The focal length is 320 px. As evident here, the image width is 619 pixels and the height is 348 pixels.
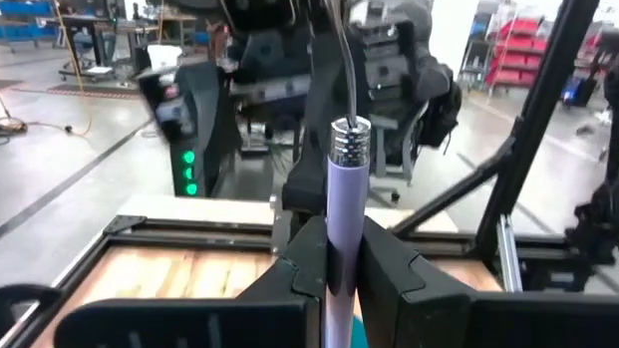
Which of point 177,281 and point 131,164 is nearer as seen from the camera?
point 177,281

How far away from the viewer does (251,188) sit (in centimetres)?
235.1

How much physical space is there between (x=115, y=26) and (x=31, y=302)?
17.696 feet

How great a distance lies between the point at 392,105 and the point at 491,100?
596.9cm

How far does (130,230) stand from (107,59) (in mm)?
5514

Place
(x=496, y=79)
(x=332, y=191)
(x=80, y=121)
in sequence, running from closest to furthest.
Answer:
(x=332, y=191)
(x=80, y=121)
(x=496, y=79)

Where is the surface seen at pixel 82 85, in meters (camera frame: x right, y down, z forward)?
(-3.446, -1.345, 4.847)

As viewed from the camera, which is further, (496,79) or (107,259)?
(496,79)

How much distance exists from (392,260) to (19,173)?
3.42 metres

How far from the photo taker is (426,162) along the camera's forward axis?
3277mm

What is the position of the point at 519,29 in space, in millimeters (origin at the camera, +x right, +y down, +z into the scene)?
(3148, -2163, 4796)

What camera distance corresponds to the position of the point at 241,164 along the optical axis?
2.70 m

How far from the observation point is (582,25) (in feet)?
1.50

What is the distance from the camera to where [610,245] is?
0.65 metres

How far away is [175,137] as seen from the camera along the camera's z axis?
235 mm

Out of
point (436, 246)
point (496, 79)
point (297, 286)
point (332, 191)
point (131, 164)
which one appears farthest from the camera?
point (496, 79)

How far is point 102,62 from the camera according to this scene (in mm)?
4954

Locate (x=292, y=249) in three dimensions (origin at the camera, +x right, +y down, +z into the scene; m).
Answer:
(-0.004, 0.019, 0.079)

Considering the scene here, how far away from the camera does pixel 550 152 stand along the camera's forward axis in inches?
150.53

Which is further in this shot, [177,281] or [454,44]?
[454,44]

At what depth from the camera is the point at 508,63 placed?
4975 millimetres

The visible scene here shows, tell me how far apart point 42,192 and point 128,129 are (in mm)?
1389

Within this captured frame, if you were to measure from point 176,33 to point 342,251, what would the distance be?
5.58 m
